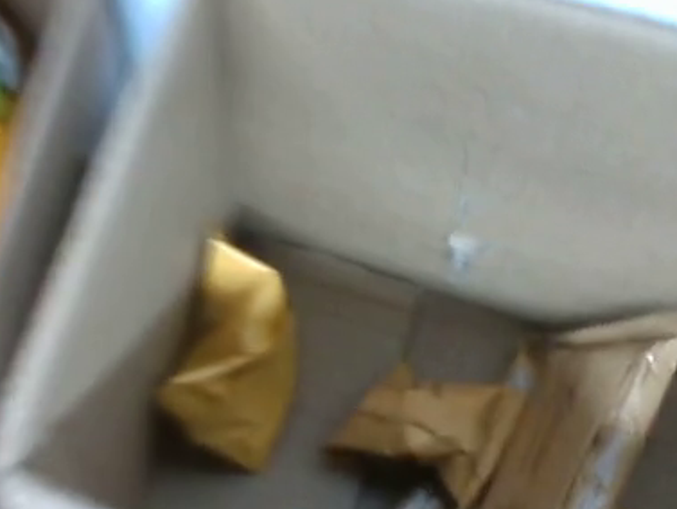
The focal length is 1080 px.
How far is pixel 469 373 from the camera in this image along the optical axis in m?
0.52

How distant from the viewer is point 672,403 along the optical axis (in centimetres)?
50.8

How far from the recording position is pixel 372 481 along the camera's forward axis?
19.70 inches

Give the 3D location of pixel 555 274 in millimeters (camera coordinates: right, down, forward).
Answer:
(95, 9, 479)

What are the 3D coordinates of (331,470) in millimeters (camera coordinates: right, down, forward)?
(-3, 101, 501)

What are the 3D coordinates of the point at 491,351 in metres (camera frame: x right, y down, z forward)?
(0.074, 0.047, 0.527)

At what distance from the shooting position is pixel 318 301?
53.0cm

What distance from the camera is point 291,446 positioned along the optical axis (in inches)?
19.84

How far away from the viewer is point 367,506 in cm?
49.5

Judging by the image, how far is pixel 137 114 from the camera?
1.130 feet

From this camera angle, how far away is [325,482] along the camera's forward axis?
1.635 feet

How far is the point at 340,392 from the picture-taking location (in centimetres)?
51.5
